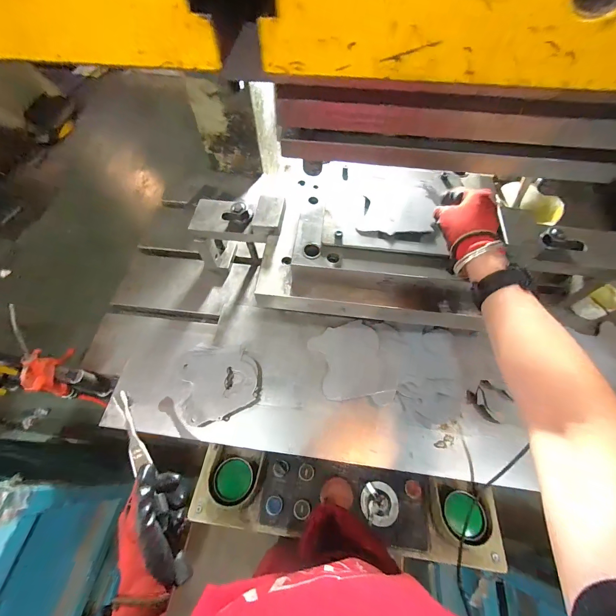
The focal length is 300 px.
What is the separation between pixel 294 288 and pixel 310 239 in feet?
0.279

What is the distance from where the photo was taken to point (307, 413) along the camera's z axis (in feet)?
1.801

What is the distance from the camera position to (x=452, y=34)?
5.17 inches

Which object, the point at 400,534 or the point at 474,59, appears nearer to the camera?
the point at 474,59

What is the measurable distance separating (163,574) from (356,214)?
21.59 inches

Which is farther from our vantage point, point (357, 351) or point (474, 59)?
point (357, 351)

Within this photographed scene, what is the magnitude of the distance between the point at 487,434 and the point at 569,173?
16.34 inches

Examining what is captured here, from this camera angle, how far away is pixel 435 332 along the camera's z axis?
22.35 inches

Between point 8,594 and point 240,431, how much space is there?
0.624m

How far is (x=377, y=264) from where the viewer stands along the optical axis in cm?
48.4

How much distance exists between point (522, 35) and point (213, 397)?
559 millimetres

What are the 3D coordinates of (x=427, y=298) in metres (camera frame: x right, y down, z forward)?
(0.194, -0.015, 0.486)

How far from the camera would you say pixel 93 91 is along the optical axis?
201.4 cm

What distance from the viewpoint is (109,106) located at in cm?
208.0

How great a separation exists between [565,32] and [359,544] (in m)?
0.563

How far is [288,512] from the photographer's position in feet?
1.734

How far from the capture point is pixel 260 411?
1.806ft

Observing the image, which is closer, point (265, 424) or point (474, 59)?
point (474, 59)

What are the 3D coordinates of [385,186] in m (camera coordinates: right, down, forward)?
(0.136, -0.214, 0.525)

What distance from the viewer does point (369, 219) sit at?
0.495 m

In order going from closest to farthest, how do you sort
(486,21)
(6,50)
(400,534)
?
(486,21), (6,50), (400,534)

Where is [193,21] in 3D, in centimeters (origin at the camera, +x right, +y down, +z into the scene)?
(-5.3, -13.3, 13.7)

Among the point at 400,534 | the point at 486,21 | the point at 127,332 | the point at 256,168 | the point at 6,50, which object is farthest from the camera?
the point at 256,168
